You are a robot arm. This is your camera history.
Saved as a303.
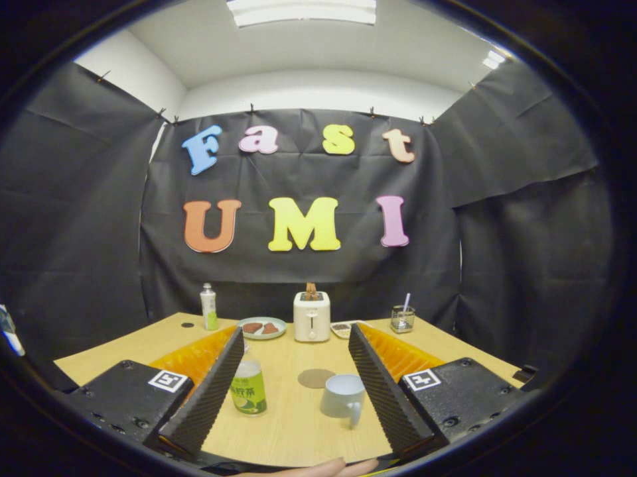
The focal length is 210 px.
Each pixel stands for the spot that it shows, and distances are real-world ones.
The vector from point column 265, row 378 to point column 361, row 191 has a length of 101.6 centimetres.
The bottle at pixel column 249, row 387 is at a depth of 23.3 centimetres.
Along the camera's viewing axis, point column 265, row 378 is 38.6 centimetres out.
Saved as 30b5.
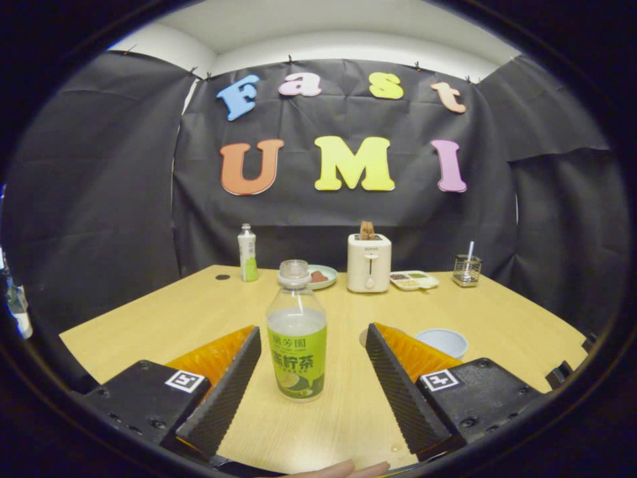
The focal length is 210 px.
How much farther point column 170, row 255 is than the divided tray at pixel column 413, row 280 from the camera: 24.2 centimetres.
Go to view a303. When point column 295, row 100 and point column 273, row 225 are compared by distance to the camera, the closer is point column 273, row 225.
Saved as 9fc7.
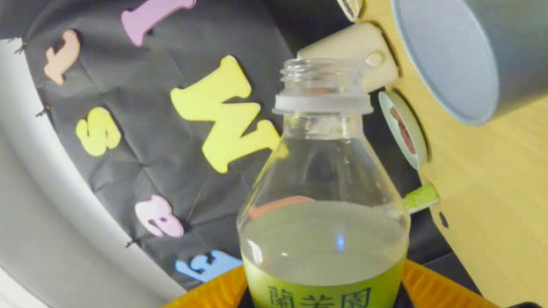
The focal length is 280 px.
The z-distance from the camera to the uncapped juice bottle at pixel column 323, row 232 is 8.5 centimetres.
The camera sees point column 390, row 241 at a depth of 8.6 centimetres.
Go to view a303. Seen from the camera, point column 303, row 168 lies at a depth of 107.4 centimetres.
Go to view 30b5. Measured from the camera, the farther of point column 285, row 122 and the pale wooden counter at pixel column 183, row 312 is point column 285, row 122.
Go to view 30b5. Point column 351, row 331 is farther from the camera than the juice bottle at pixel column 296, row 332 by 20.0 centimetres.
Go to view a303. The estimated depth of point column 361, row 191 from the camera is 108.0 centimetres.
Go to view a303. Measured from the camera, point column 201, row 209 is 97.5 centimetres away.
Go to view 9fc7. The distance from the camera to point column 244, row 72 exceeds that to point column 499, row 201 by 48.3 centimetres.
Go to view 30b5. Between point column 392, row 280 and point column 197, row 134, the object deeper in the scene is point column 197, row 134.
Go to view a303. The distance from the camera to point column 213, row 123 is 107.0 centimetres.
